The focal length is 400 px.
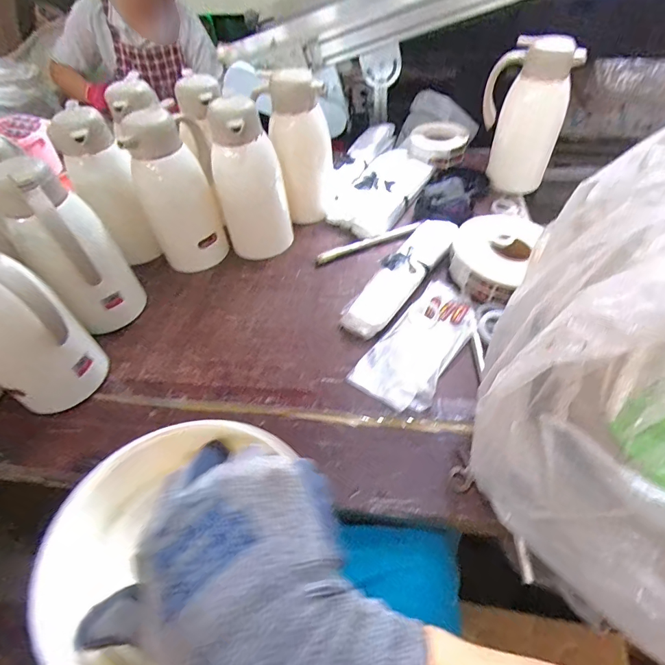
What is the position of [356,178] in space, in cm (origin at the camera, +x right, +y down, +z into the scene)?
(5.7, -35.9, 93.5)

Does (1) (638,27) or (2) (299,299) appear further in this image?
(1) (638,27)

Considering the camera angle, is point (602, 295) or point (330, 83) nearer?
point (602, 295)

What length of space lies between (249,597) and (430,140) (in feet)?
3.379

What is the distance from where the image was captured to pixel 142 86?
2.439ft

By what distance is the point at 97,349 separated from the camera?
1.922 feet

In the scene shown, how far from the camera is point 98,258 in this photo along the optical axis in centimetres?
69.9

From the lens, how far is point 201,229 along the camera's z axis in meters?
0.755

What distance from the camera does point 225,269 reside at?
0.803 metres

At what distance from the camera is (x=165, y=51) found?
1.219 metres

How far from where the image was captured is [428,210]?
2.786 ft

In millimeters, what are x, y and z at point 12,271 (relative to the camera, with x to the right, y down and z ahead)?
(-397, -75, 497)

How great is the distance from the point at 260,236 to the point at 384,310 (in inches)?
12.10

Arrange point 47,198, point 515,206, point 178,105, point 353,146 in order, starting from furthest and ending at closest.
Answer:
point 353,146, point 515,206, point 178,105, point 47,198

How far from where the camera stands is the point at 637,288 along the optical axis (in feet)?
1.126

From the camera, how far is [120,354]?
647 mm

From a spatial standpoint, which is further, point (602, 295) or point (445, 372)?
point (445, 372)

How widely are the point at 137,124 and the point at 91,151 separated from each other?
12.2 cm

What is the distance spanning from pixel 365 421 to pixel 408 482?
0.101 m

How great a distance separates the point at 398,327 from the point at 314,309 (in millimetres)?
154

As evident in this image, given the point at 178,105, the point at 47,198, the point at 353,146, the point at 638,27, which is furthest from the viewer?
the point at 638,27

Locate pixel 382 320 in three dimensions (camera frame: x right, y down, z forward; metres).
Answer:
(0.084, -0.020, 0.675)

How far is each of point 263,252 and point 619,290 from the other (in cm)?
63.1
